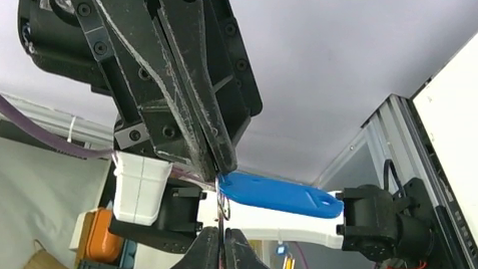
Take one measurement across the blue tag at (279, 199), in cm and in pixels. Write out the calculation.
Real size ≈ 1.2 cm
Edge pixels: (278, 210), (283, 181)
Size in the image = √((283 - 278)² + (210 - 181)²) = 29 px
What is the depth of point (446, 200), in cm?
55.6
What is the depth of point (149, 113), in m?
0.195
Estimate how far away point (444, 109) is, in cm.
59.6
